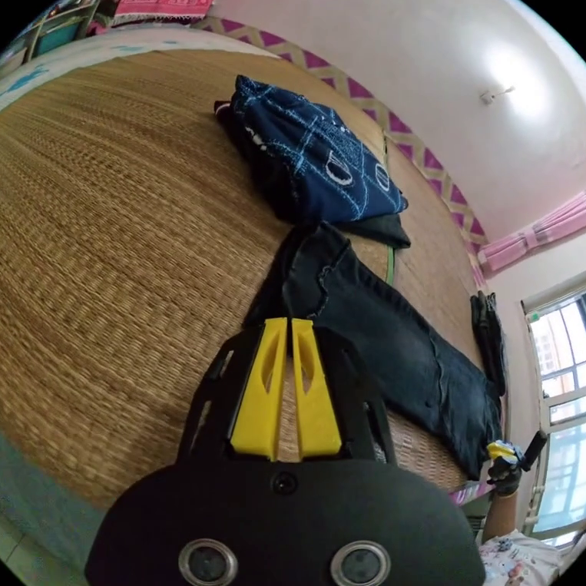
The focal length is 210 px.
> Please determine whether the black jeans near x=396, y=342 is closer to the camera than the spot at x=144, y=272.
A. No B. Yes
A. No
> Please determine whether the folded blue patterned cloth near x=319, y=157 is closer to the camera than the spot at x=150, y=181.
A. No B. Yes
A. No
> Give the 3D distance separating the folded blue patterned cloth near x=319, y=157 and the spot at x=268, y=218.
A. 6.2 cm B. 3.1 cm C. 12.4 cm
C. 12.4 cm
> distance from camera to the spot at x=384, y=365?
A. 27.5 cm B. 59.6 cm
A. 27.5 cm
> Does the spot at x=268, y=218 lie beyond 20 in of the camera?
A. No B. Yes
A. No
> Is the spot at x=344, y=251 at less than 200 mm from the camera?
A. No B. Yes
A. No
